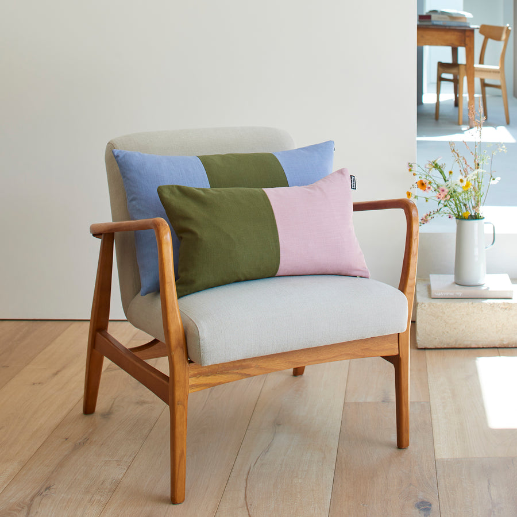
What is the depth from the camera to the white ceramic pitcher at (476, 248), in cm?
234.4
